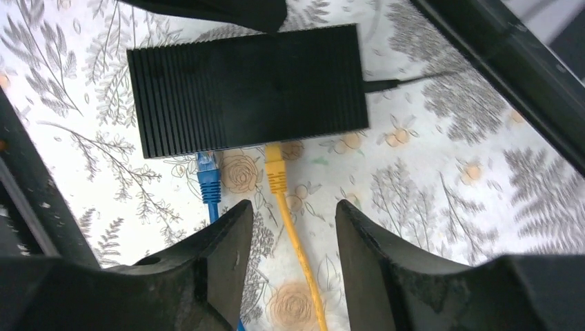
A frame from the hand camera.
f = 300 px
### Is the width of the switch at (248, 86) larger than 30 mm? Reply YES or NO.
YES

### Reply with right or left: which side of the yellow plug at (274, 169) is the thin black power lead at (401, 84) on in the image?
right

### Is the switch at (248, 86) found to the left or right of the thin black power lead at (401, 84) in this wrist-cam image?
left

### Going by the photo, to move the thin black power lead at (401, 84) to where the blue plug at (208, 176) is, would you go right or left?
left

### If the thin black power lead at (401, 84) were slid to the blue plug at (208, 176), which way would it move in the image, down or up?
down

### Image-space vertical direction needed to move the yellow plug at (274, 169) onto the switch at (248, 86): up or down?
up

